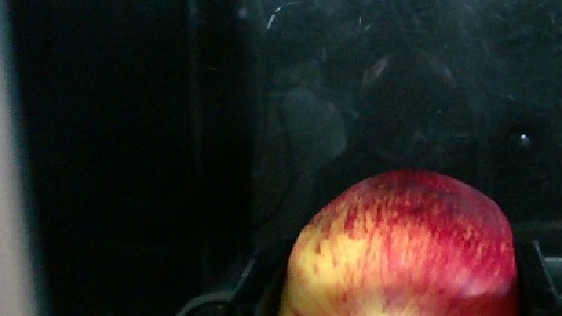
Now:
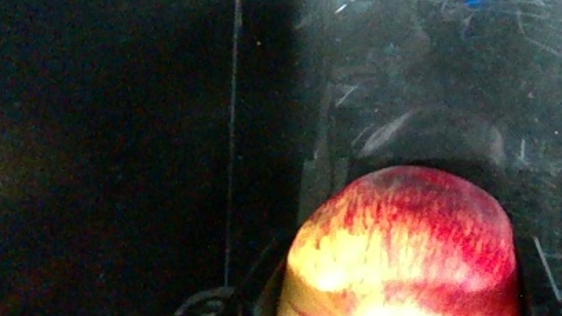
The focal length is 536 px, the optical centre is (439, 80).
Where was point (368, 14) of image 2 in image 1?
[293, 39]
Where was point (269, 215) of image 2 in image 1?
[232, 198]
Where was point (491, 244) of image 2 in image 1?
moved
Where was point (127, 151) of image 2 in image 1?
[128, 160]
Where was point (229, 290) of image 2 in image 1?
on the gripper
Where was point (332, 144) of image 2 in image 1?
[276, 138]
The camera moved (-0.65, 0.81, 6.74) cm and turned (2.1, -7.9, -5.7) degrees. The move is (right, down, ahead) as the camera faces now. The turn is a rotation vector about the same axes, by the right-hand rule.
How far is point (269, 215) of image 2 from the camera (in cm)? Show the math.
Same point in image 1: (232, 198)
Lens distortion: small
Without the rotation = (232, 198) rotated by (-2.1, 7.9, 5.7) degrees = (301, 196)
Parallax in x = 301 - 269 = 32 px
Pixels from centre = 301 - 439 = -138 px
Depth = (focal length * move right - pixels from centre * move ahead) / parallax = (536 * (-0.65) - (-138) * 6.74) / 32 = (-348.4 - (-930.12)) / 32 = 581.72 / 32 = 18.2 cm
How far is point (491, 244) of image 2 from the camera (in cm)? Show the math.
Same point in image 1: it moved, so can't triangulate
Depth by eye ≈ 13.3 cm
